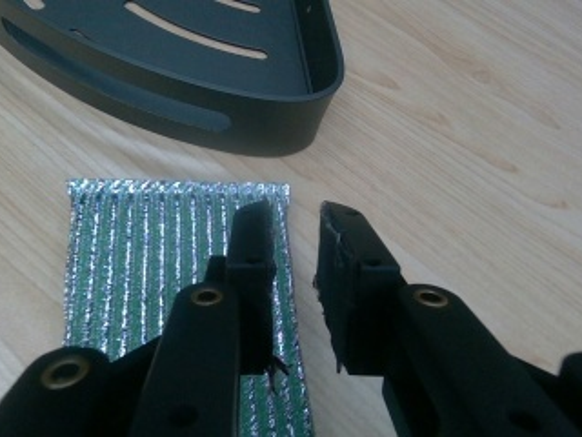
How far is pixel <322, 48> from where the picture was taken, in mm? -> 207 mm.
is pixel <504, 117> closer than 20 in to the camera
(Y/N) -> Y.
